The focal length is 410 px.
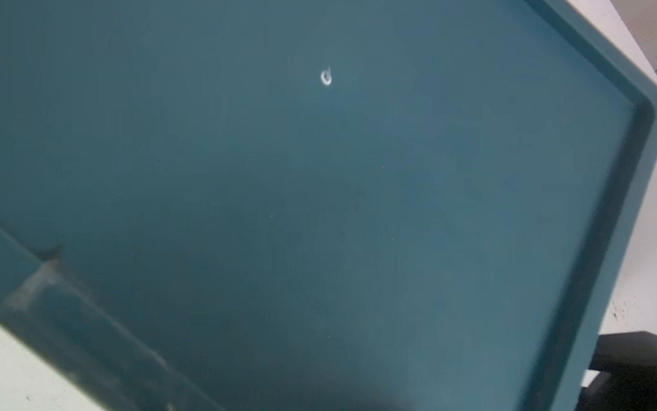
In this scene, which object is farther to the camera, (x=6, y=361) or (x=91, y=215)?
(x=6, y=361)

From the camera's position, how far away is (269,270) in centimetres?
10.4

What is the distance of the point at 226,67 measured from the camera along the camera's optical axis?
0.119 m

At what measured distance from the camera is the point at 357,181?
122 millimetres

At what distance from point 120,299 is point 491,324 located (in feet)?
0.331

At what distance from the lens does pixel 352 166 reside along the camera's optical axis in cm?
12.3

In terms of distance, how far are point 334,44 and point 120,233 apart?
0.084 m

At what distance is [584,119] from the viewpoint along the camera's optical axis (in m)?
0.163

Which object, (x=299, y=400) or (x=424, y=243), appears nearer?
(x=299, y=400)

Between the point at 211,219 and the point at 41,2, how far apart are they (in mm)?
68

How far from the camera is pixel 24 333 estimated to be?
0.073 m

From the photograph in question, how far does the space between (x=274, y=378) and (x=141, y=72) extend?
82mm

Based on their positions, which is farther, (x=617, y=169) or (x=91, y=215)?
(x=617, y=169)

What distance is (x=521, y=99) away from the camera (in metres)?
0.155

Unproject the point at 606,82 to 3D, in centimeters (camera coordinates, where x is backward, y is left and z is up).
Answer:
(-17.5, -10.9, 4.4)

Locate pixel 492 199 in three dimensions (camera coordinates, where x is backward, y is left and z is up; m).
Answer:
(-0.137, -0.052, 0.001)

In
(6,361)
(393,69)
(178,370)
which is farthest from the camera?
(6,361)

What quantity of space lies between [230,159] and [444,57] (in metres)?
0.085

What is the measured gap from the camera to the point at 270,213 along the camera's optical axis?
110 mm

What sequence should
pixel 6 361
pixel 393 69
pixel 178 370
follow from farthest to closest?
pixel 6 361, pixel 393 69, pixel 178 370

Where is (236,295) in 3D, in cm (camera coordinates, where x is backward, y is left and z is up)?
(-9.9, 2.3, -2.1)

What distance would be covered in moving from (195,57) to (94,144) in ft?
0.120

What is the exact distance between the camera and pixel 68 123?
0.098 m
